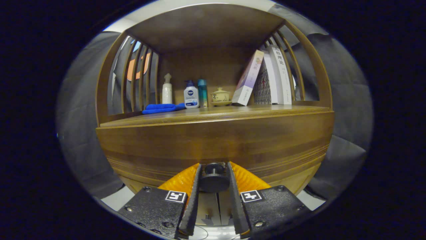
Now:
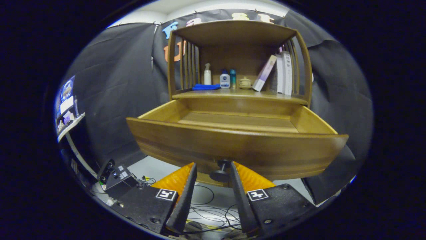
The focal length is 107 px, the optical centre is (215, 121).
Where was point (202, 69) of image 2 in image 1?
[161, 83]
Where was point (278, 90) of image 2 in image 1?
[272, 99]
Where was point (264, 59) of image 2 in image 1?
[243, 62]
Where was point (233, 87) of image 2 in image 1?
[204, 105]
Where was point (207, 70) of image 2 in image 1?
[166, 83]
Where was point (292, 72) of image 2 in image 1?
[288, 72]
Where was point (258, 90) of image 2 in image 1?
[244, 104]
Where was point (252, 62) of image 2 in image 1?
[228, 68]
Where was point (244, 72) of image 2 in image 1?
[218, 83]
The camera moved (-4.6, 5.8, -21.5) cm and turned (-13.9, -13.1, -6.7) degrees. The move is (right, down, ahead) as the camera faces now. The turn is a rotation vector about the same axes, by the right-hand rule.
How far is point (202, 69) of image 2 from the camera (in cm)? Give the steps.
In image 1: (161, 83)
Lens distortion: too large to triangulate
Depth by eye ≈ 64.4 cm
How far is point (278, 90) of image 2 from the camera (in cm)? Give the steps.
In image 1: (272, 99)
Lens distortion: too large to triangulate
Depth by eye ≈ 45.6 cm
